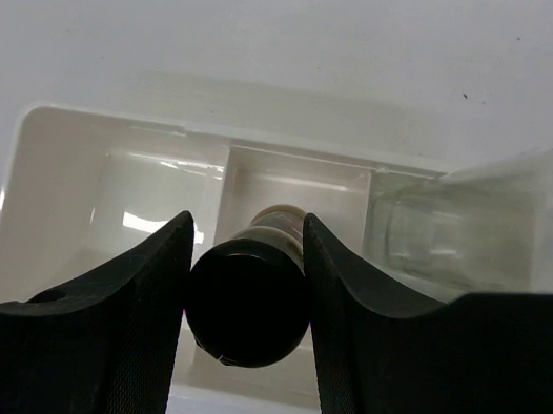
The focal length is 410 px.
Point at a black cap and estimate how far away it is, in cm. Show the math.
Position in the image: (246, 306)
Edge pixels: (247, 239), (247, 366)
Size in the image = 366 − 239 = 127 px
Actual size ≈ 3.8 cm
Distance from the camera = focal length × actual size ÷ size in the image = 410 × 3.8 ÷ 127 = 12.3 cm
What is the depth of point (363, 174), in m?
0.257
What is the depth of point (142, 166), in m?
0.316
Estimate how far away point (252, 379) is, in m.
0.248
